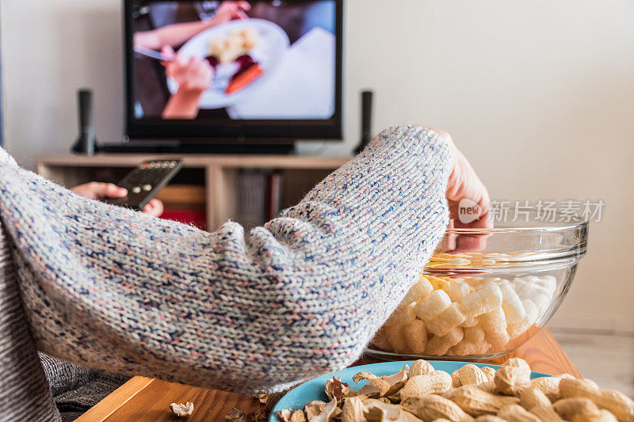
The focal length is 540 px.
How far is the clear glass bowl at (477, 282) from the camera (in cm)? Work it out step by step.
Edge pixels: (367, 354), (588, 223)
Real size ≈ 24.1 cm
Size in pixels = √((588 - 367)² + (354 - 223)²) = 257 px
Distance = focal length × real size / size in pixels = 540 × 24.1 / 257 = 50.6 cm
